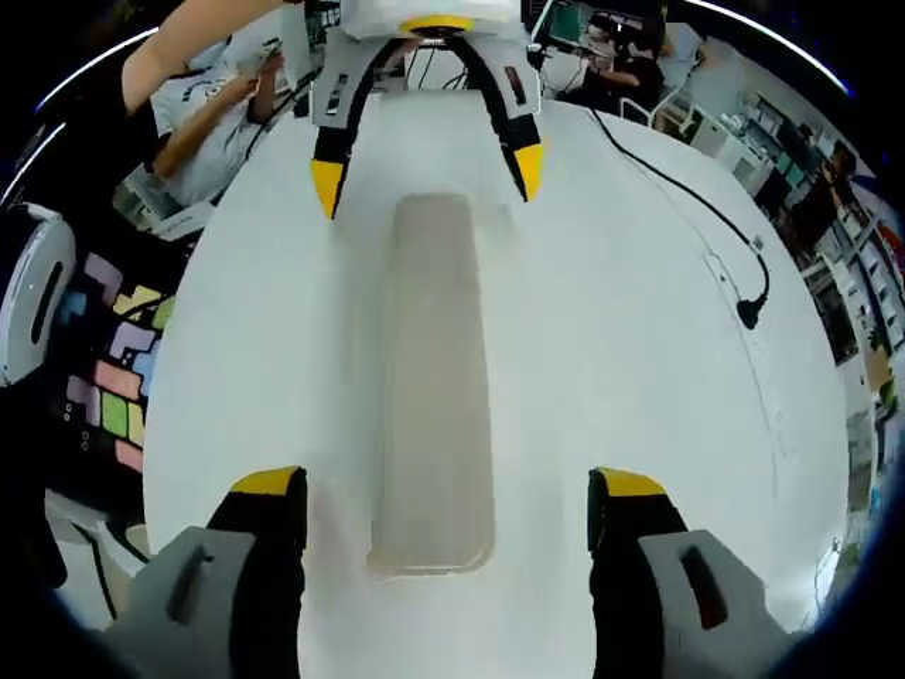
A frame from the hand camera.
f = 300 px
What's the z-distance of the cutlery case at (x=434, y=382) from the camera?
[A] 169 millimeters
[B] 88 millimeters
A
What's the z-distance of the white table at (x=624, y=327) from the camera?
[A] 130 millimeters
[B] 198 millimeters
B
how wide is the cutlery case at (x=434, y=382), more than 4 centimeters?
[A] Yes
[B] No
A
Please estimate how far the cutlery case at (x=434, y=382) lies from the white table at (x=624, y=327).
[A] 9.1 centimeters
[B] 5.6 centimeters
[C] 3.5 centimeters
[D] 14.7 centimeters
D
